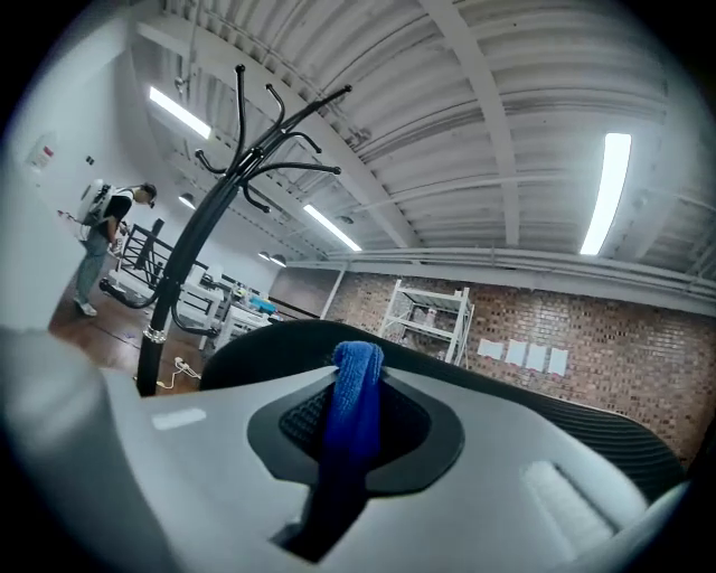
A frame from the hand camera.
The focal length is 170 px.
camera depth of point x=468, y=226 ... 2.2 m
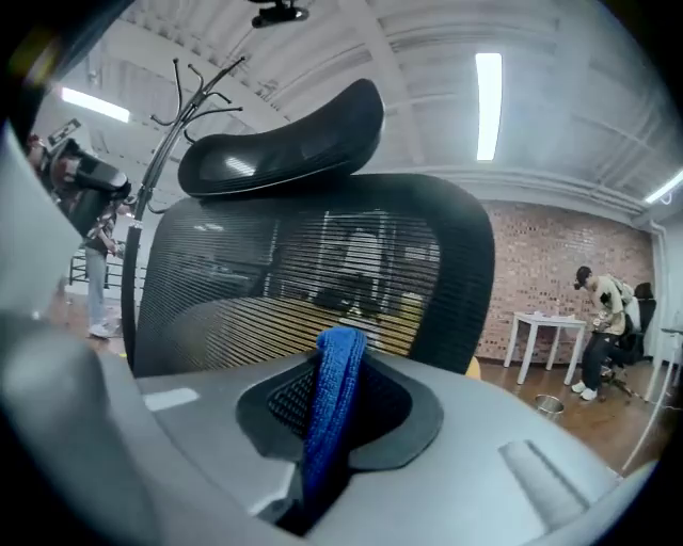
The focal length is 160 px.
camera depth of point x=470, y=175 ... 1.7 m
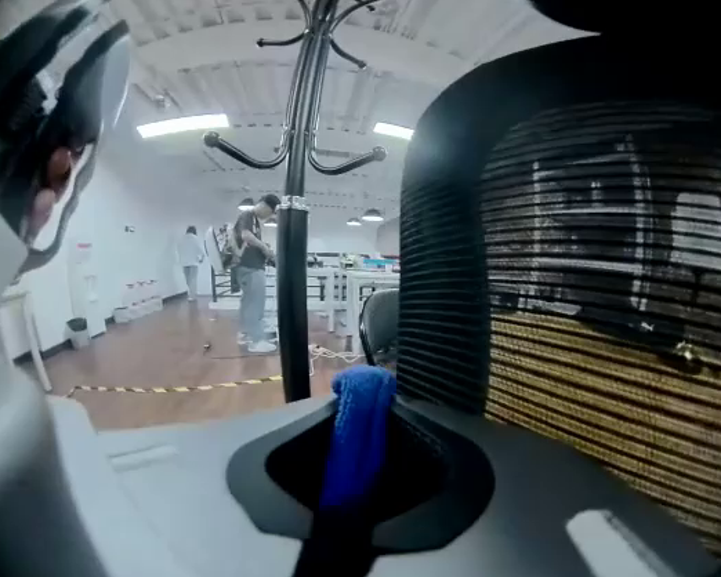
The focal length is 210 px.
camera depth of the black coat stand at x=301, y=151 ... 0.3 m
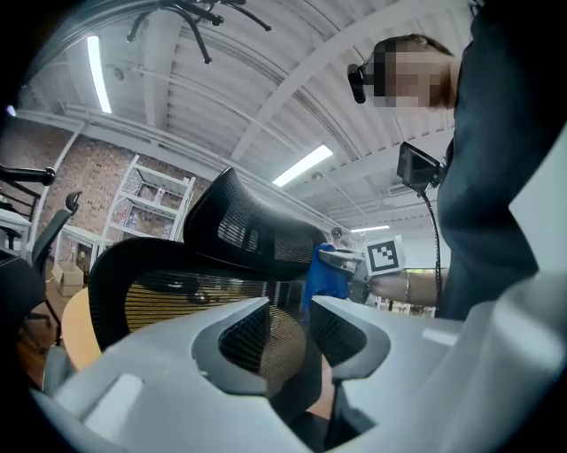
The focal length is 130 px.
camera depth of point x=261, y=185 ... 2.7 m
